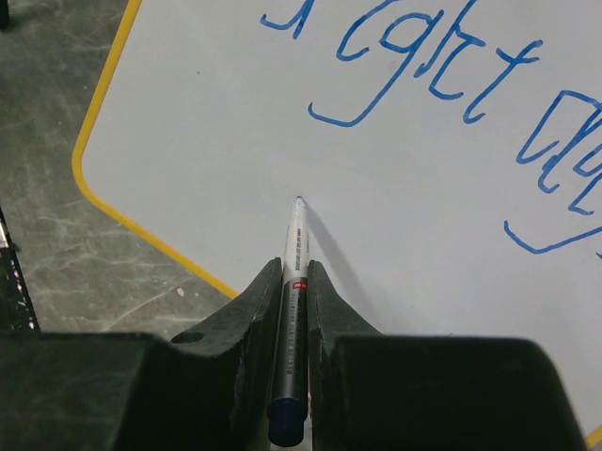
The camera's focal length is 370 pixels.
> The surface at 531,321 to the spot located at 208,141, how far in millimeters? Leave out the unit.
202
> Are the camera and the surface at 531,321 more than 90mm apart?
yes
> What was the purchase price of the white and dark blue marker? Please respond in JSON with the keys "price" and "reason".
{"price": null, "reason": "The purchase price of the marker cannot be determined from the photo."}
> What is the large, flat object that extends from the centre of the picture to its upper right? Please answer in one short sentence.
It is a white writing board with a yellow border.
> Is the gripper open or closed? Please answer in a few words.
Closed around a pen-like object.
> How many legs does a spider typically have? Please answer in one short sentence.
A spider typically has eight legs.
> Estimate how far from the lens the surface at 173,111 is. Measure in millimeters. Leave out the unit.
205
